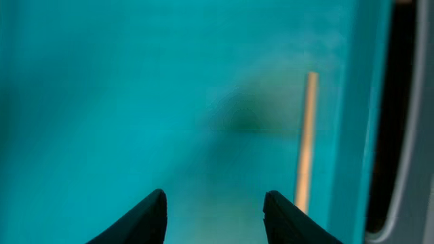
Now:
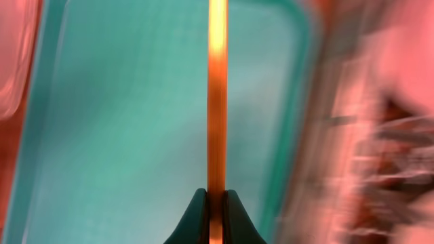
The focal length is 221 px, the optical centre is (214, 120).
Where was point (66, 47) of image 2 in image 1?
[34, 18]
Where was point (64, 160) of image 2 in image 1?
[43, 174]
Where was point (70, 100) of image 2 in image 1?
[45, 90]
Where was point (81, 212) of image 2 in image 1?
out of view
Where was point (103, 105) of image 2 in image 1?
[89, 91]
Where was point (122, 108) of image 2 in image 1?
[116, 92]
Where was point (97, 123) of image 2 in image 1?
[84, 117]
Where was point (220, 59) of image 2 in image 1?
moved
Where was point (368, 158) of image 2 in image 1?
out of view
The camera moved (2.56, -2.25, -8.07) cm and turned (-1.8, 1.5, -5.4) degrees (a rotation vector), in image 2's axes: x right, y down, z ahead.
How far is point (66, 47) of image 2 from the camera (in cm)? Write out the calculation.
Match in image 1: (34, 18)
Lens distortion: small
With the camera's turn undone = (34, 18) rotated by (1.8, -1.5, 5.4) degrees = (32, -10)
Shift in y = -10 − 47 = -57 px
Pixels from centre = -10 − 120 = -130 px
Depth = (focal length × move down − pixels from centre × move ahead) ÷ shift = (221 × (-2.25) − (-130) × (-8.07)) ÷ (-57) = (-497.25 − 1049.1) ÷ (-57) = -1546.35 ÷ (-57) = 27.1 cm
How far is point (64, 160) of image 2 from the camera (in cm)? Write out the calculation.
Match in image 1: (43, 174)
Lens distortion: small
With the camera's turn undone = (43, 174) rotated by (1.8, -1.5, 5.4) degrees = (31, 151)
Shift in x = 31 − 64 = -33 px
Pixels from centre = 31 − 214 = -183 px
Depth = (focal length × move right − pixels from centre × move ahead) ÷ shift = (221 × 2.56 − (-183) × (-8.07)) ÷ (-33) = (565.76 − 1476.81) ÷ (-33) = -911.05 ÷ (-33) = 27.6 cm
